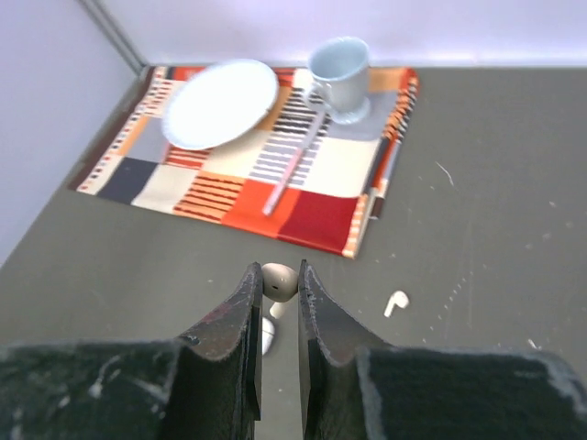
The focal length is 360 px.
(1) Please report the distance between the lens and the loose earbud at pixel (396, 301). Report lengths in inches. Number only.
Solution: 15.5
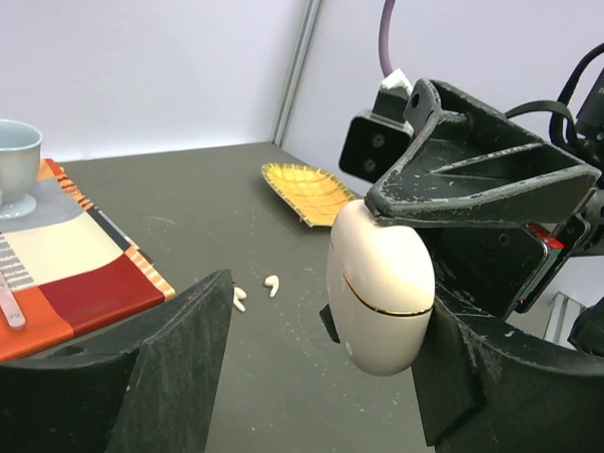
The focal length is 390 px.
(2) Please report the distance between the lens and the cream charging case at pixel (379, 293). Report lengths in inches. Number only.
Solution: 4.1
